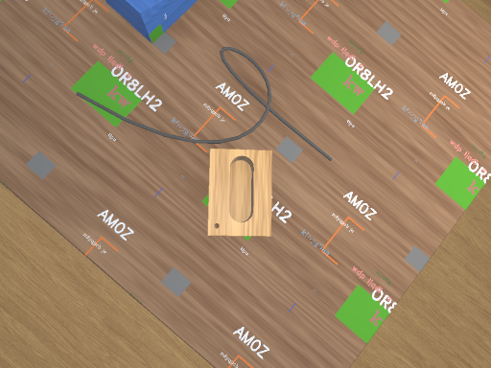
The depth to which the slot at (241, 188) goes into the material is 24 mm.
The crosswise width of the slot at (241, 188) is 23 mm.
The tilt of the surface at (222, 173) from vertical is 90°.
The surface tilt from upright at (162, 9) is 0°.
